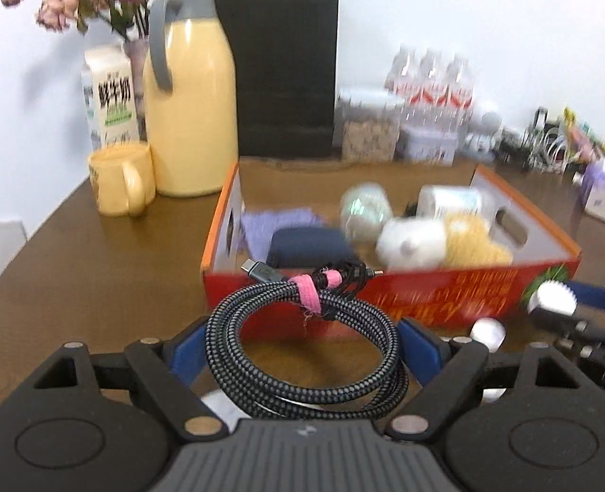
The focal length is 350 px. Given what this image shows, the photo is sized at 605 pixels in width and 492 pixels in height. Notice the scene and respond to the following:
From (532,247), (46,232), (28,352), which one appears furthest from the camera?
(46,232)

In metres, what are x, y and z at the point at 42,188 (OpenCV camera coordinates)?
(-0.650, -0.138, 0.699)

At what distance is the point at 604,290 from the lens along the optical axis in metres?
0.193

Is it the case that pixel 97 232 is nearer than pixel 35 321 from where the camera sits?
No

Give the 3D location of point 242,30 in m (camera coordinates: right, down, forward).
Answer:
(-0.102, -0.358, 0.504)

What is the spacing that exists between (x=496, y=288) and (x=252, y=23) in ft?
1.739

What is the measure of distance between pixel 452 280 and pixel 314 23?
0.476m

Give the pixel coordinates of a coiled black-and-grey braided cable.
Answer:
[311, 346]

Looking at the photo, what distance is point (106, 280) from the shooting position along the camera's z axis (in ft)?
1.051

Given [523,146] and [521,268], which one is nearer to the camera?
[521,268]

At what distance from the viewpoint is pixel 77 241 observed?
38.1cm

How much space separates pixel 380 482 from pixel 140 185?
1.398ft

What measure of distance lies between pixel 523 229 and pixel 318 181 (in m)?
0.253

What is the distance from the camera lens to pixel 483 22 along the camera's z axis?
1.946 feet

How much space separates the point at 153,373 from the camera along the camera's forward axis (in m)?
0.079

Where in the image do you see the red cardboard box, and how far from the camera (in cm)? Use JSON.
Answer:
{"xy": [429, 294], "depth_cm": 24.5}

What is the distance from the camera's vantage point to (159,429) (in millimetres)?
57

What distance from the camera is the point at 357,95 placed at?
1.878 ft

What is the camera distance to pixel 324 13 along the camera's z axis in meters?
0.486
